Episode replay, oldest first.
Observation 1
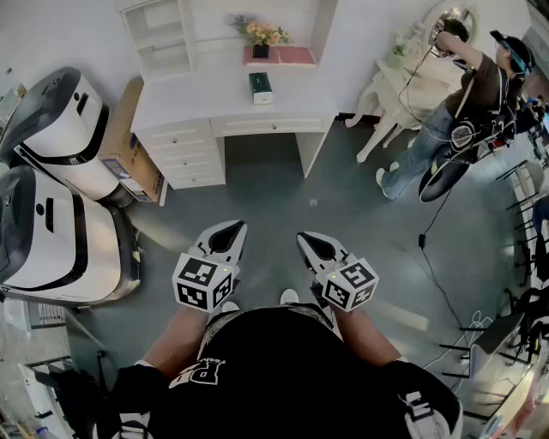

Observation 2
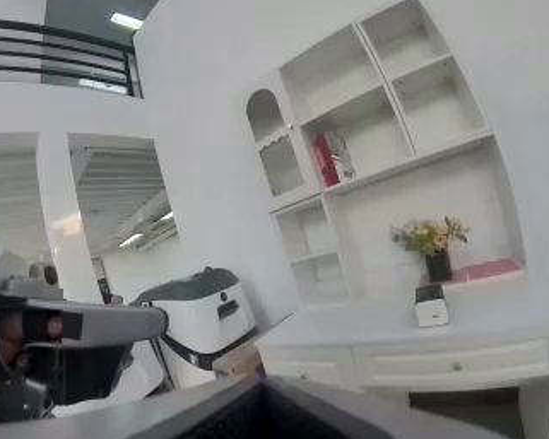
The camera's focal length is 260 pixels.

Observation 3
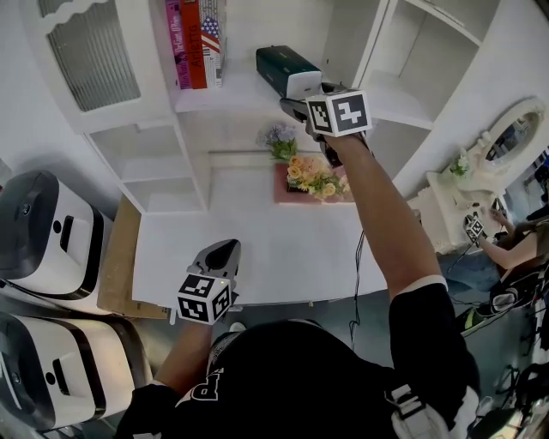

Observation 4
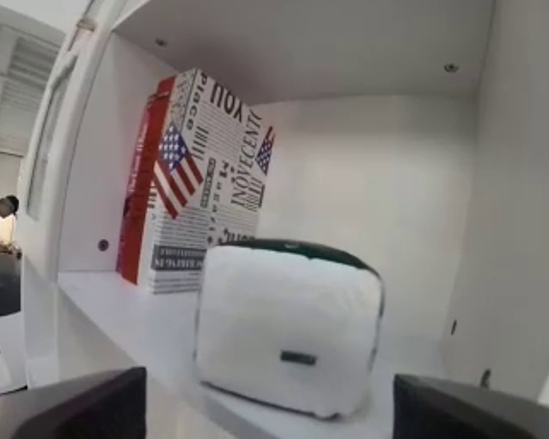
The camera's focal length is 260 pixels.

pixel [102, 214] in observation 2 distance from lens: 152.3 inches
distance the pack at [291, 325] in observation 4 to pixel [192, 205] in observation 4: 8.6 inches
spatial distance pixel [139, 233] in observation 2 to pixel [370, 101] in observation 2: 204.6 inches
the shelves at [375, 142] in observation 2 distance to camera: 47.2 inches
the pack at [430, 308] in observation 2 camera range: 24.8 inches
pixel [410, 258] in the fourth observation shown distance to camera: 11.2 inches
